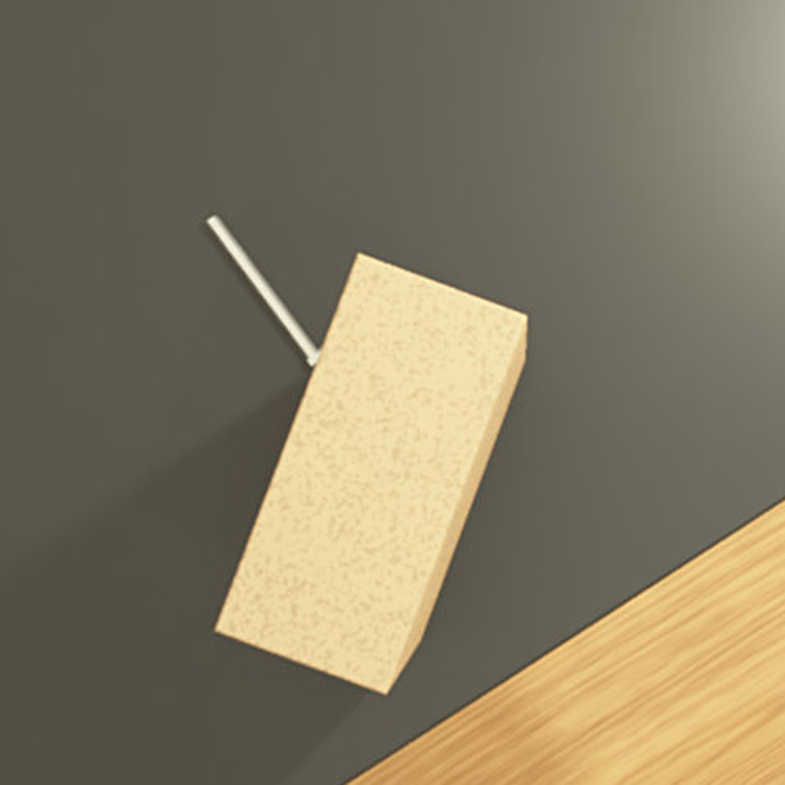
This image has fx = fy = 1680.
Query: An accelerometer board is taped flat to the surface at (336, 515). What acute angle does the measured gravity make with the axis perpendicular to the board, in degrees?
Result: 0°
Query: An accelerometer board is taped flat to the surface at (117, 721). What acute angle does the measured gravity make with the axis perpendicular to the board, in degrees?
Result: 0°
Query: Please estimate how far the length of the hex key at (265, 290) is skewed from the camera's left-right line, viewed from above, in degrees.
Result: 53°
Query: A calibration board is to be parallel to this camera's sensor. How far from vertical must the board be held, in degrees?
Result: 85°
